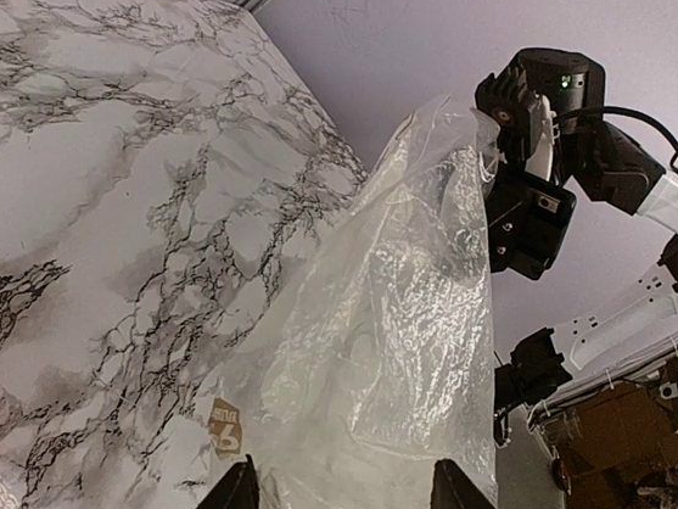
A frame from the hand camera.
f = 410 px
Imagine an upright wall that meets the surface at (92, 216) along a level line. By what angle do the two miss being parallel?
about 90 degrees
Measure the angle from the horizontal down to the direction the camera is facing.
about 27 degrees
